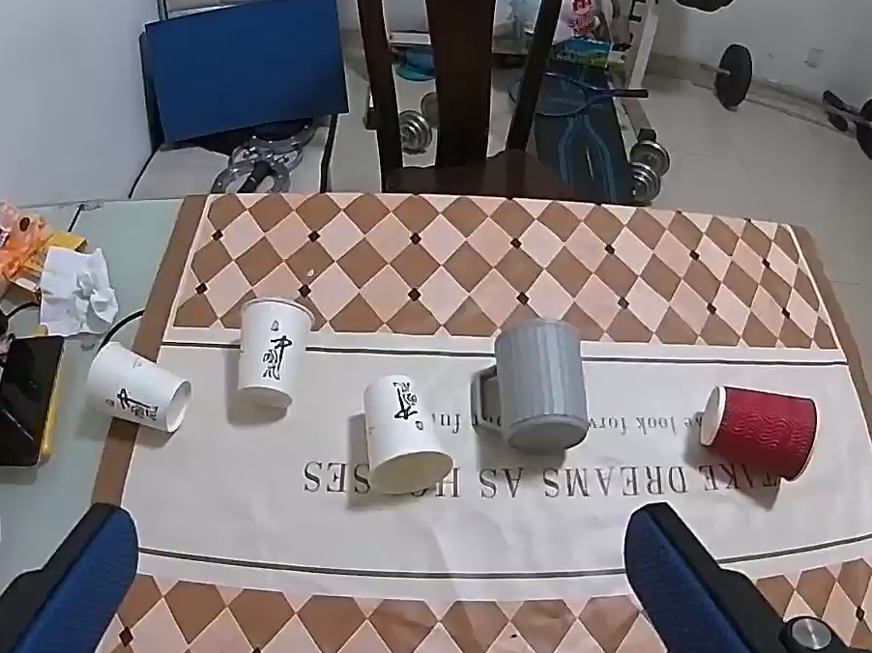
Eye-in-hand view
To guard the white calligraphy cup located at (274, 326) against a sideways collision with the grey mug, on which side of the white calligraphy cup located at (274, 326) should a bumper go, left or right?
right
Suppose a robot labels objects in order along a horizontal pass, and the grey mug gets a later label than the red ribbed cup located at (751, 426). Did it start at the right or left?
right
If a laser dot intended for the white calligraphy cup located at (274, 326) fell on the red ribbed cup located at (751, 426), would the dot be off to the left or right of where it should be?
right
